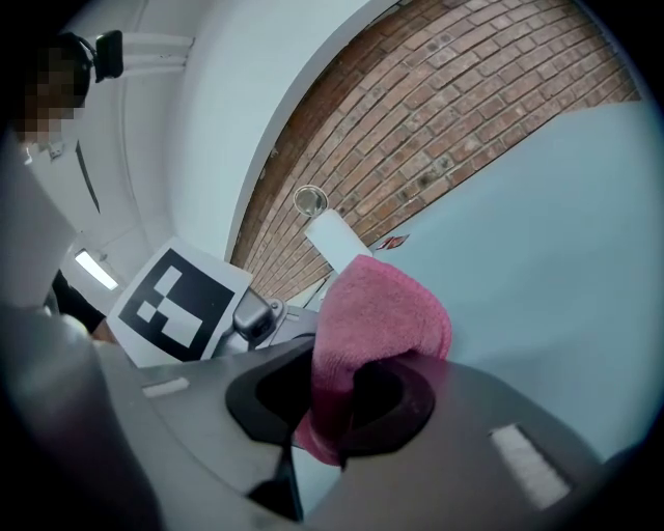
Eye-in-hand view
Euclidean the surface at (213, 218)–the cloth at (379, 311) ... 139.8 centimeters
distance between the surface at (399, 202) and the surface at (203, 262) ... 62.4 centimeters
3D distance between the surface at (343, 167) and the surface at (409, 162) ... 25.7 centimeters
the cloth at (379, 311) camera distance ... 8.7 centimeters
